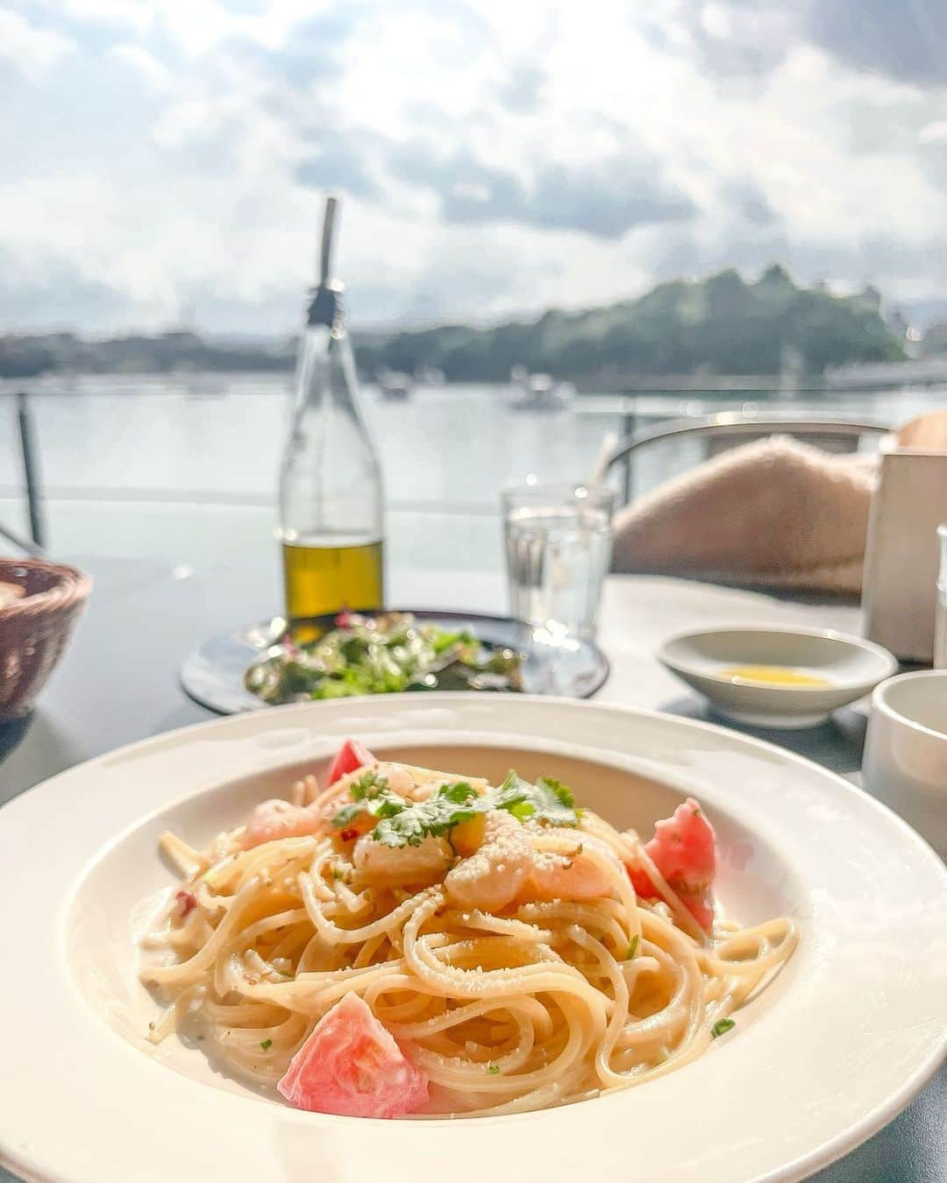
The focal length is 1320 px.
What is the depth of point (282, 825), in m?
0.434
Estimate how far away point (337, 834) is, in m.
0.421
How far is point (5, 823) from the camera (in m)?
0.412
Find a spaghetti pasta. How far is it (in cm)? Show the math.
Pixel: (450, 938)
Opposite edges: (161, 919), (777, 966)
Size in the image = √((777 − 161)² + (966 − 919)²) = 618 px
Physical size ≈ 18.8 cm
Distance = focal length × physical size / size in the image = 1320 × 18.8 / 618 = 40.2 cm
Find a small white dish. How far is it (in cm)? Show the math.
Pixel: (784, 653)
Opposite edges: (658, 658), (895, 672)
Size in the image = √((895 − 658)² + (672 − 658)²) = 237 px
Physical size ≈ 10.1 cm
Distance = focal length × physical size / size in the image = 1320 × 10.1 / 237 = 56.3 cm
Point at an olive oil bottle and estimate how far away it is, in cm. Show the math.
Pixel: (329, 471)
Opposite edges: (315, 634), (325, 201)
Size in the image = √((325 − 315)² + (634 − 201)²) = 433 px
Physical size ≈ 22.8 cm
Distance = focal length × physical size / size in the image = 1320 × 22.8 / 433 = 69.5 cm
